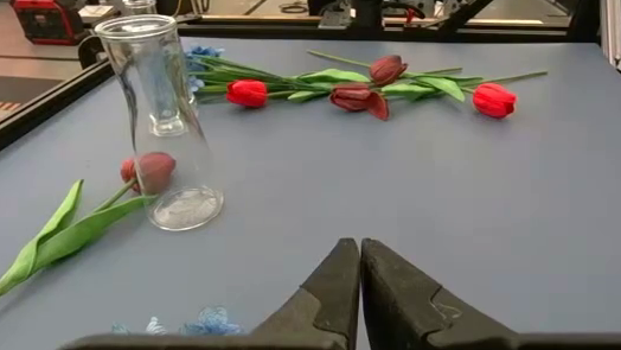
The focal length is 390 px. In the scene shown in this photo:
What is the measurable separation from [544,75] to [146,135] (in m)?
0.50

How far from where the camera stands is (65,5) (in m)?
3.34

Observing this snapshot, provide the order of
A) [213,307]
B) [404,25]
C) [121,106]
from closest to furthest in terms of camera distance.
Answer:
[213,307] < [121,106] < [404,25]

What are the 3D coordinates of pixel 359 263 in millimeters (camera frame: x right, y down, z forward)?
(11, 21, 88)

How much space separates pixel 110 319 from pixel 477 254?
237 mm

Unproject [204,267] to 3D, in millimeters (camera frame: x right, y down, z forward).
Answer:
(-71, 62, 259)

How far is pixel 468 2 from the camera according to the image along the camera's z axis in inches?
25.12

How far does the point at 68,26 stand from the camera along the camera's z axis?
132.79 inches

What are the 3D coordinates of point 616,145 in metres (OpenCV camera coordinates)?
(0.300, -0.029, 0.362)

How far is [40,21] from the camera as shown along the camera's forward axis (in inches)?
134.15

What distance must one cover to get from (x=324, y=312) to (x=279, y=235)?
8.66 inches

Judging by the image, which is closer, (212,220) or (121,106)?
(212,220)

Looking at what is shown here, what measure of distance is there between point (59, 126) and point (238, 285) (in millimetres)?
323

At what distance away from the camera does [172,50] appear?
0.24 meters

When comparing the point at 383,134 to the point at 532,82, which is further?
the point at 532,82

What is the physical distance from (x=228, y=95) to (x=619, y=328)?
0.41 meters

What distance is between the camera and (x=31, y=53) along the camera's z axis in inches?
127.94

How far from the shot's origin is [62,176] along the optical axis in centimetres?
35.6

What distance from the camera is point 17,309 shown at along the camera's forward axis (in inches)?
9.37

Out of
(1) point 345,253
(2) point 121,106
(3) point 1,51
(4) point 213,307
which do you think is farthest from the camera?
(3) point 1,51

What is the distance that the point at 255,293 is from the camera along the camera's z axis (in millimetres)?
240

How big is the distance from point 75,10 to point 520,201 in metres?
4.08
